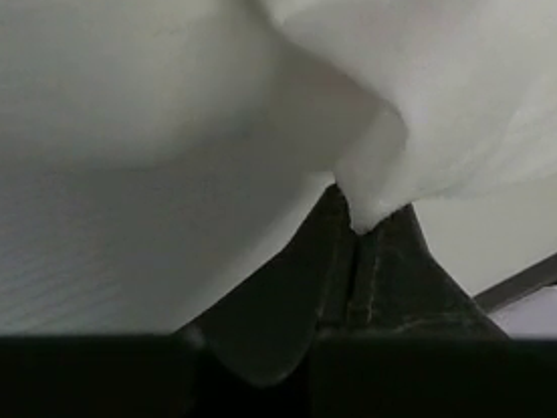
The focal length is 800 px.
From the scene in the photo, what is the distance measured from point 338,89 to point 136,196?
42 millimetres

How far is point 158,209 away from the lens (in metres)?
0.148

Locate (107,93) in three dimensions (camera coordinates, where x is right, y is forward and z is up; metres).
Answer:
(-0.026, 0.127, 0.018)

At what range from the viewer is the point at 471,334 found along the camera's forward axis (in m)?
0.080

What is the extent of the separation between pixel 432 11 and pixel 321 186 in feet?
0.153

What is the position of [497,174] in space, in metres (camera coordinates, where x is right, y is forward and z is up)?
(0.048, 0.171, 0.007)

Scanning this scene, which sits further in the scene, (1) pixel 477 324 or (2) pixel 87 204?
(2) pixel 87 204

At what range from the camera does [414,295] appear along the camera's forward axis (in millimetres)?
92

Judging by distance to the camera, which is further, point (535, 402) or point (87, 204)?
point (87, 204)

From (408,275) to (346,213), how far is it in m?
0.029

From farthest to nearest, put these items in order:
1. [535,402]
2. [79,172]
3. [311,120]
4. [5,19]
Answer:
1. [311,120]
2. [79,172]
3. [5,19]
4. [535,402]

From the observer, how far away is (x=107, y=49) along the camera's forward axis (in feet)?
0.399

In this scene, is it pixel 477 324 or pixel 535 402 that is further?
pixel 477 324

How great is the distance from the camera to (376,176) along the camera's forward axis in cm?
14.9

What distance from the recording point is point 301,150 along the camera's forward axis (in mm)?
158

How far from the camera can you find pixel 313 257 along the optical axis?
0.351 feet

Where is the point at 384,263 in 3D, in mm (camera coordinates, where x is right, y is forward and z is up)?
(14, 103, -7)

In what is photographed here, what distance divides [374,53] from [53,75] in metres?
0.053

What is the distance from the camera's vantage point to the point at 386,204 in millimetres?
131

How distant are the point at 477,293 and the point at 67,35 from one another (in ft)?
0.537

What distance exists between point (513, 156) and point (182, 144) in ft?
0.240

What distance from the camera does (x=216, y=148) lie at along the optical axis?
5.75 inches

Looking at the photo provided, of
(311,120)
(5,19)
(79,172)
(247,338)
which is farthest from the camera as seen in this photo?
(311,120)
